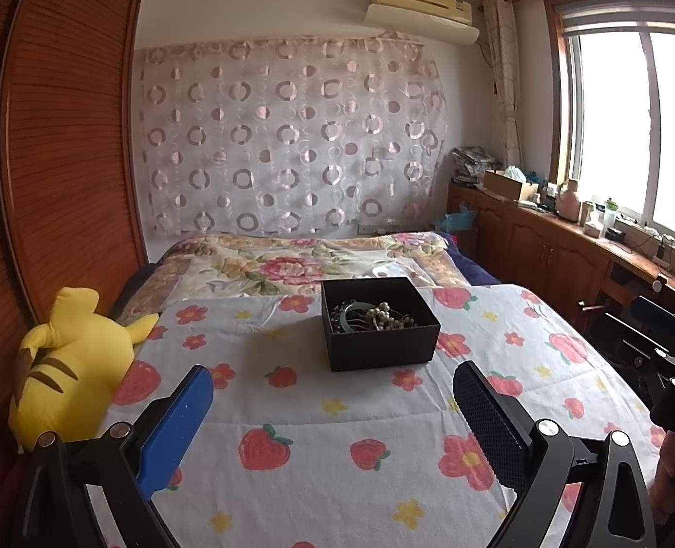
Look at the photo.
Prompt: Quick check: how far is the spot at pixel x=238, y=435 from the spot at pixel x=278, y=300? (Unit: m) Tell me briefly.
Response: Looks like 0.26 metres.

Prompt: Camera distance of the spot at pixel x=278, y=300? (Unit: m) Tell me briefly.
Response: Close to 0.48 metres.

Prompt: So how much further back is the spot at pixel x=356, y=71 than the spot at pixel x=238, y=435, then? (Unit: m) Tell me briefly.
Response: Approximately 1.54 metres.

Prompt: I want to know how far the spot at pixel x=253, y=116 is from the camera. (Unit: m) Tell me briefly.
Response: 1.81 metres or so.

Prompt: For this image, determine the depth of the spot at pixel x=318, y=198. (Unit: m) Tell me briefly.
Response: Approximately 2.16 metres.

